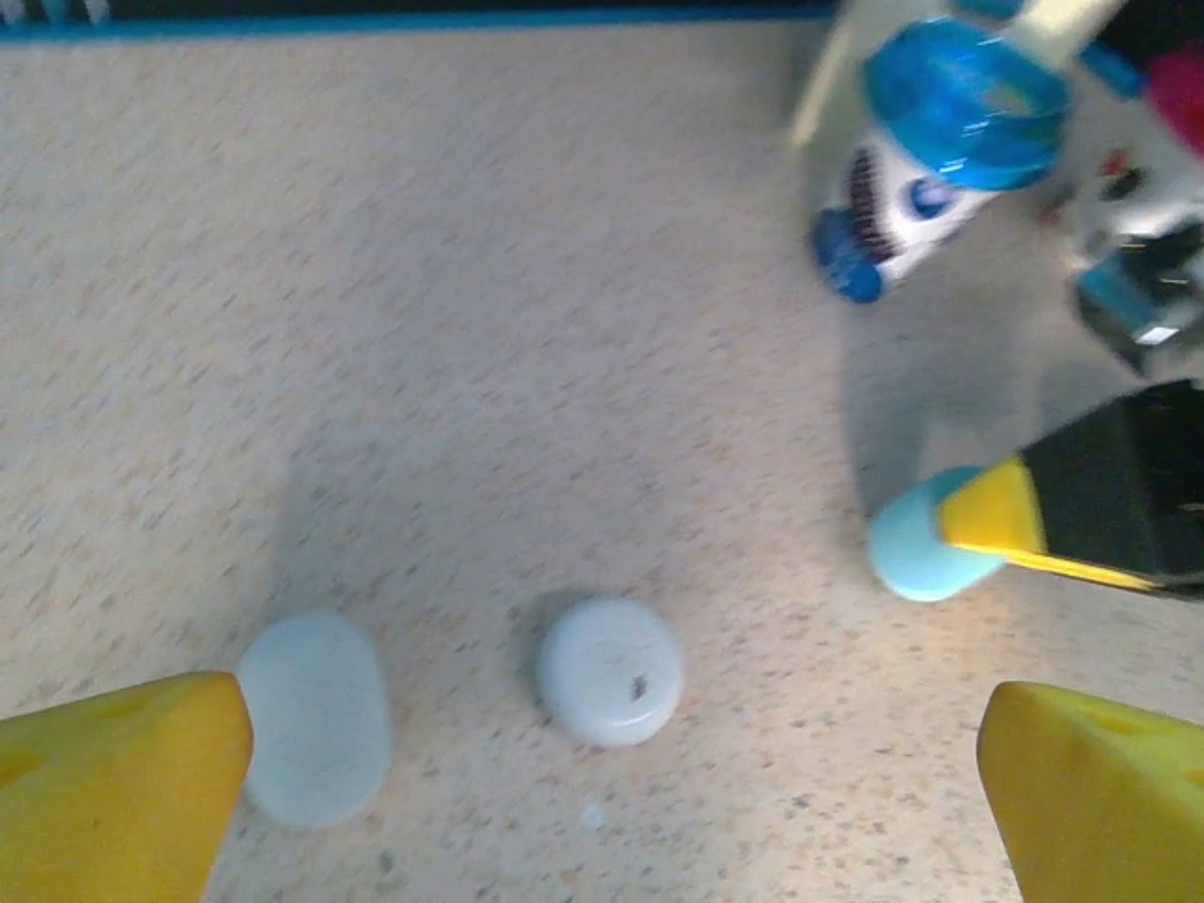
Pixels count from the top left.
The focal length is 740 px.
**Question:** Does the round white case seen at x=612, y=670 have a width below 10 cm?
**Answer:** yes

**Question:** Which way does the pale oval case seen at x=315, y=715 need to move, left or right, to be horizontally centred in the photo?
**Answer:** right

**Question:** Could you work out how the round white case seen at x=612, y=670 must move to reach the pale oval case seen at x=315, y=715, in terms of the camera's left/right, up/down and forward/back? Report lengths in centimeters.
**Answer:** 8.5 left; 0.4 down; 3.0 back

